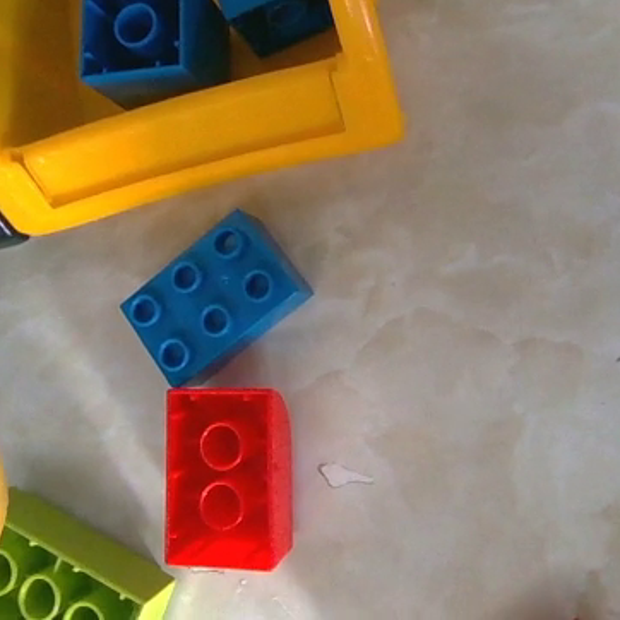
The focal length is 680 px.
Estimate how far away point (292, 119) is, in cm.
18.2
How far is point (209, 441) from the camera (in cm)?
19.1
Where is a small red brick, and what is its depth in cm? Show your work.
Pixel: (226, 476)
Opposite edges: (229, 389), (229, 567)
Size in the image = 567 - 389 = 178 px
True size ≈ 4.8 cm
Distance = focal length * true size / size in the image = 680 * 4.8 / 178 = 18.3 cm
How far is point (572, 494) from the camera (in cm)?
18.6
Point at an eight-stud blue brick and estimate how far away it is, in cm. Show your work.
Pixel: (214, 297)
Opposite edges: (147, 348), (280, 248)
Size in the image = sqrt((280 - 147)^2 + (348 - 248)^2) = 166 px
True size ≈ 4.9 cm
Distance = focal length * true size / size in the image = 680 * 4.9 / 166 = 20.1 cm
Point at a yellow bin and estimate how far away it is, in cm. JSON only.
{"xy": [211, 149], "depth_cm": 18.8}
